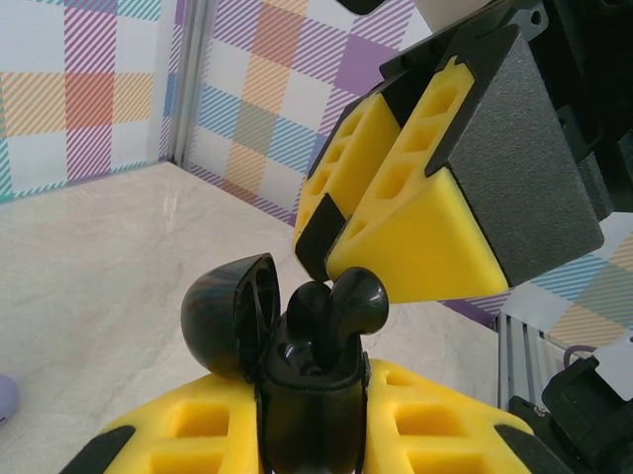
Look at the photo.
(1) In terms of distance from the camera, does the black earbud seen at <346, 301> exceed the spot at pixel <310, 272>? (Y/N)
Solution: N
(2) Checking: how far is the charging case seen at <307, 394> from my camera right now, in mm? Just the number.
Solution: 65
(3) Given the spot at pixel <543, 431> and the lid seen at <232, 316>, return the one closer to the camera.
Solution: lid seen at <232, 316>
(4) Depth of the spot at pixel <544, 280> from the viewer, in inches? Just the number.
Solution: 25.9
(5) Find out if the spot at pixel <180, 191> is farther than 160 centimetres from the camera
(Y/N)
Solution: N
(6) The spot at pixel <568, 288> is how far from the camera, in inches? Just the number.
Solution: 25.4
